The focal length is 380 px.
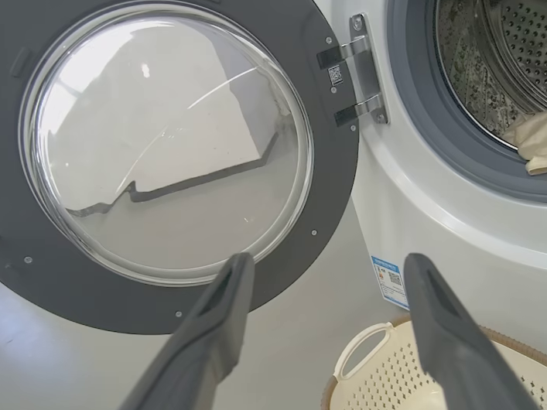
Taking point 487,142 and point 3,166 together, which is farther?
point 487,142

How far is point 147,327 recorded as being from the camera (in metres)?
0.455

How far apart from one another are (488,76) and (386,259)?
32.2 centimetres

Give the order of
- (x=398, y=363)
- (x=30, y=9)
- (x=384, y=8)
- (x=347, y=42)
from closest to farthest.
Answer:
(x=30, y=9) → (x=384, y=8) → (x=347, y=42) → (x=398, y=363)

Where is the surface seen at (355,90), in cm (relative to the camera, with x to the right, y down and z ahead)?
(10.1, -14.1, 45.1)

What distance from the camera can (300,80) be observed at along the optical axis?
16.28 inches

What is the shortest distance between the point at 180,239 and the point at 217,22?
0.696 ft

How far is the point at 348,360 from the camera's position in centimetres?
49.0

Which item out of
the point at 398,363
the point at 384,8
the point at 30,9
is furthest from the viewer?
the point at 398,363

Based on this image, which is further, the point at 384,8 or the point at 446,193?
the point at 446,193

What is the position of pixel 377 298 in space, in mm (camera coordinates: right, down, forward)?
(204, 186, 722)

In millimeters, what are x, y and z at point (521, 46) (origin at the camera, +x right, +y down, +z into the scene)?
(372, -240, 518)

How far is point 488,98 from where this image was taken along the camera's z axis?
0.491 meters

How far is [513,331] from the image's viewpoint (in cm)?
46.2

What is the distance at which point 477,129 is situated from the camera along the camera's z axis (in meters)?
0.444

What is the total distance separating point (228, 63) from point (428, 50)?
0.778 ft

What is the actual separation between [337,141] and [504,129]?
22.4 cm

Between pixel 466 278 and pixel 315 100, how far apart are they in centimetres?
31.3

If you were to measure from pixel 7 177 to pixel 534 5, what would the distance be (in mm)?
675

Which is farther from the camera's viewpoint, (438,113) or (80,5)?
(438,113)

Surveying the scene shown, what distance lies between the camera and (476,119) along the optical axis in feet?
1.494

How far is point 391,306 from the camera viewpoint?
0.687 metres

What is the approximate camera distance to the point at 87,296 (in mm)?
422
